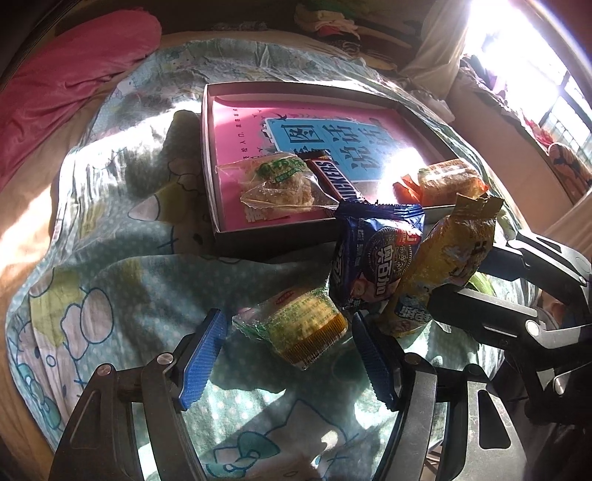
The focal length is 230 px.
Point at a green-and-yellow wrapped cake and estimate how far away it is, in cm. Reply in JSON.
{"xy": [303, 329], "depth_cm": 9.8}
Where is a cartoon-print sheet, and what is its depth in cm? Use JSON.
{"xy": [111, 278], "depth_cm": 10.3}
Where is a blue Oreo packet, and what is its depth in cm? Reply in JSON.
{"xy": [377, 255], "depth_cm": 11.6}
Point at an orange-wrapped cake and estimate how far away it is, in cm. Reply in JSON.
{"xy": [444, 181], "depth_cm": 17.5}
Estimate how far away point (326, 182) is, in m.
0.16
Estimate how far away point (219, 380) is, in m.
0.10
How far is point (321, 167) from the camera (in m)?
0.17
